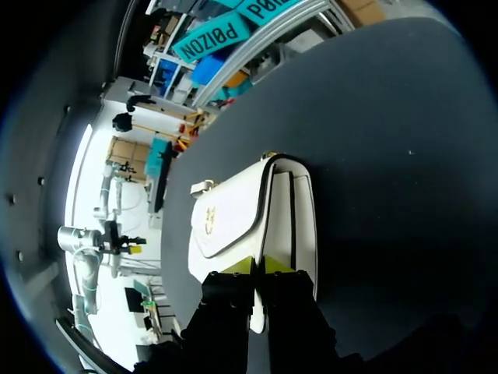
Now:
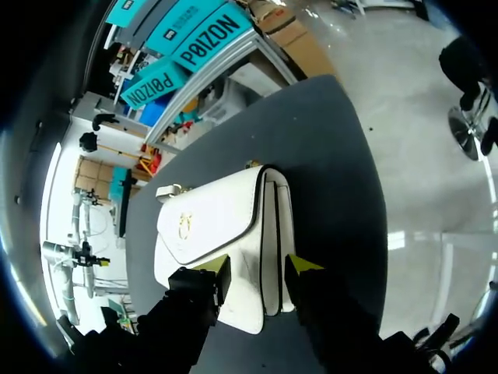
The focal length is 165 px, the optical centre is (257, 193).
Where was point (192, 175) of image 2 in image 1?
[328, 68]
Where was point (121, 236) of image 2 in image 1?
[156, 212]
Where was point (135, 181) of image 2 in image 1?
[175, 154]
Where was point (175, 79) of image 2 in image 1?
[240, 30]
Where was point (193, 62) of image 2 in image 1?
[261, 15]
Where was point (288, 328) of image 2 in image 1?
out of view
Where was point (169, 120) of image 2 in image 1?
[227, 76]
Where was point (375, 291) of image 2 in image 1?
on the gripper
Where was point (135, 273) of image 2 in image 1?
[176, 245]
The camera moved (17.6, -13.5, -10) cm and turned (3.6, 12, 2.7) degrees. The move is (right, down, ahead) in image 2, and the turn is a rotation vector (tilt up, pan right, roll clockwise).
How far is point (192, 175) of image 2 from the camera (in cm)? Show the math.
Match in image 1: (328, 68)
Lens distortion: too large to triangulate
Estimated depth ~ 29.5 cm
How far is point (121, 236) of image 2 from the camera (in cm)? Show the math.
Match in image 1: (156, 212)
Lens distortion: too large to triangulate
Estimated depth ~ 118.0 cm
